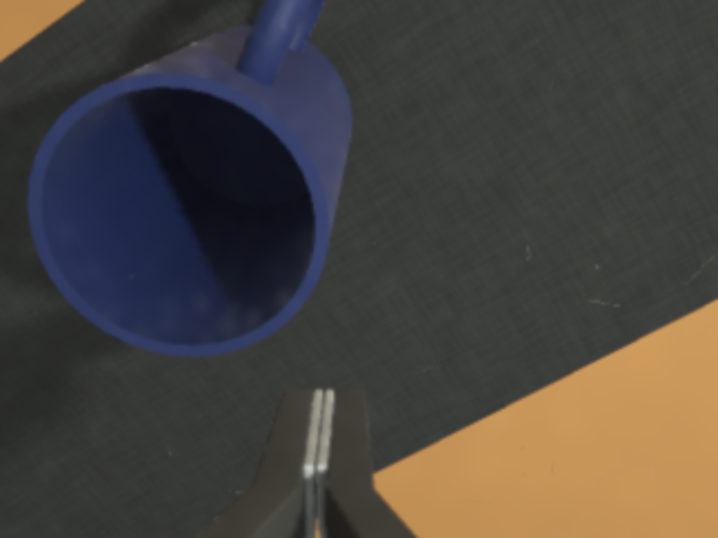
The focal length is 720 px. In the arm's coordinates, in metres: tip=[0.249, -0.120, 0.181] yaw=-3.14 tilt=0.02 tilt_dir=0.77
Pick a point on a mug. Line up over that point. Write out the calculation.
Mug: at (203, 178)
Where the gripper would land: (354, 208)
Error right in the picture ≈ -0.055 m
Error up in the picture ≈ 0.012 m
Picture right, in the arm's axes = (cos(yaw), sin(yaw)) = (cos(-3.14), sin(-3.14)) = (-1.000, -0.002)
Picture up, in the arm's axes = (-sin(yaw), cos(yaw)) = (0.002, -1.000)
Move = error right × picture right + error up × picture up = -0.055 × (-1.000, -0.002) + 0.012 × (0.002, -1.000) = (0.055, -0.012) m
New position = tip + move = (0.249, -0.120) + (0.055, -0.012) = (0.304, -0.132) m
Distance to move = √(0.055² + (-0.012)²) = 0.056 m
Already lined up (within 0.02 m)? 0.056 ≥ 0.02, so no
